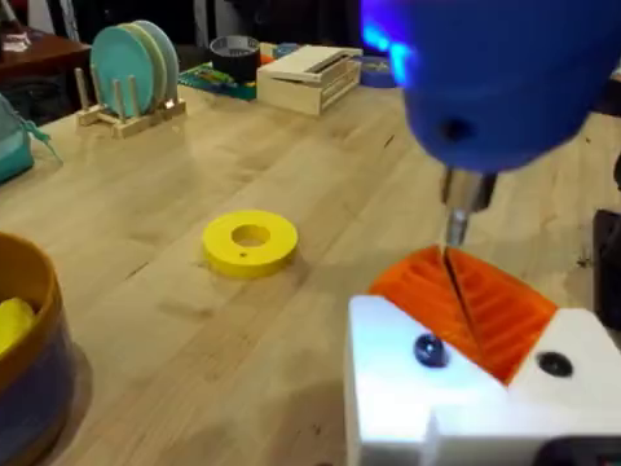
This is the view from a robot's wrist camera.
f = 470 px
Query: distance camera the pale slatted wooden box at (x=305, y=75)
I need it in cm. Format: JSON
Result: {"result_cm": 72.1}
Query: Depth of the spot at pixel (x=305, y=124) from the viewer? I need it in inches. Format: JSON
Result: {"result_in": 27.9}
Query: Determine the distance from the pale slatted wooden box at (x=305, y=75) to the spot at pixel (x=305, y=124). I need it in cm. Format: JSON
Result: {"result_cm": 7.8}
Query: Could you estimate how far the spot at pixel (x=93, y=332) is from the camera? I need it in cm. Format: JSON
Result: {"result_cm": 36.4}
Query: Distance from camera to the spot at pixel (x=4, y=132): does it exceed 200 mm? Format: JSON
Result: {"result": true}
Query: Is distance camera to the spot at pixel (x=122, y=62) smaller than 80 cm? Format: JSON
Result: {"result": true}
